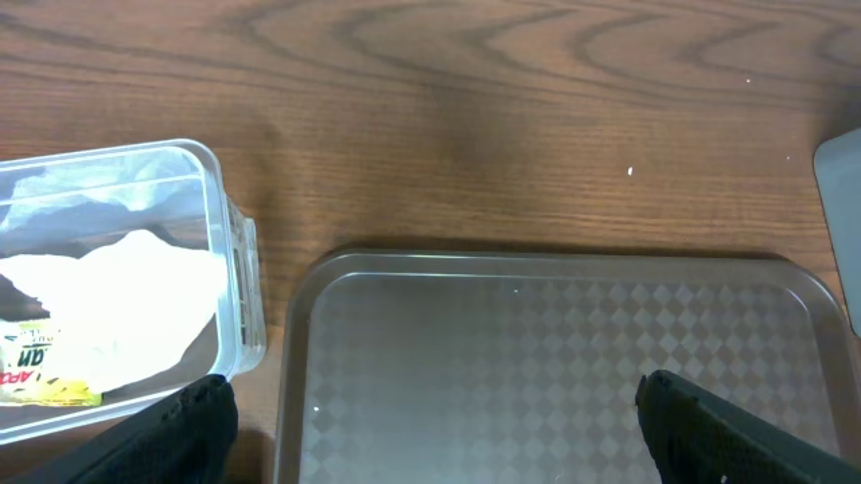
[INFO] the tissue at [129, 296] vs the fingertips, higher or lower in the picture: higher
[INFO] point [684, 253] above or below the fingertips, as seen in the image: above
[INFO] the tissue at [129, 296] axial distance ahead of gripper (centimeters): 16.9
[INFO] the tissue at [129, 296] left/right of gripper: left
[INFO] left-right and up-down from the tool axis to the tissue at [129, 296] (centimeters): left by 20.0 / down by 8.5
